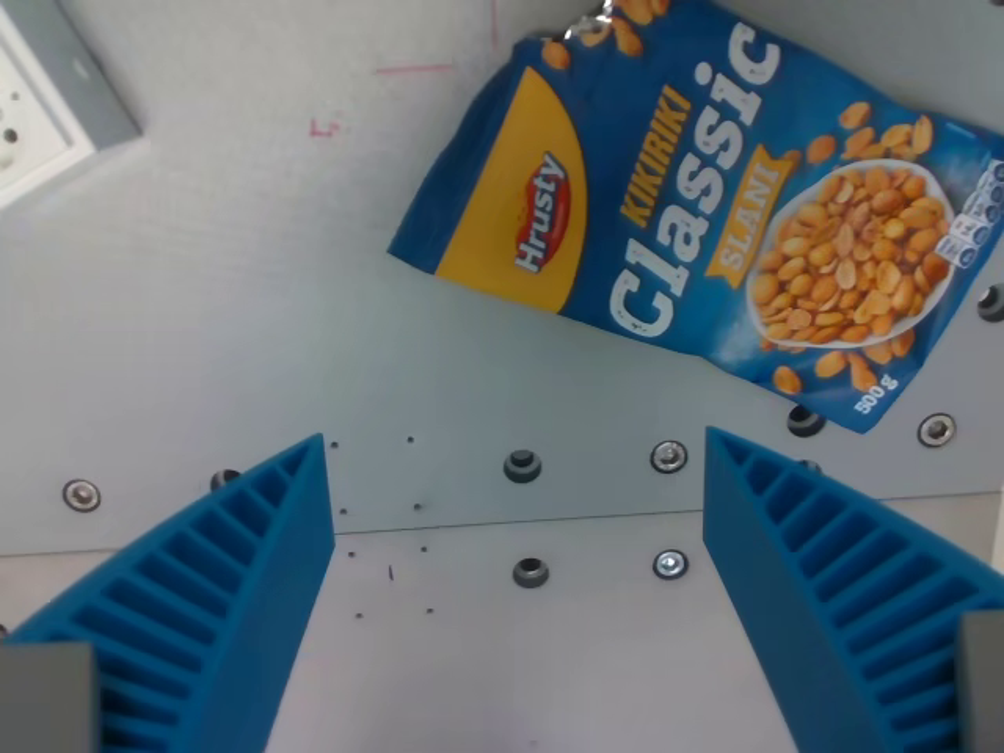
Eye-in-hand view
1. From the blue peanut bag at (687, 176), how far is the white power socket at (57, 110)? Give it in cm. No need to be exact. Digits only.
23
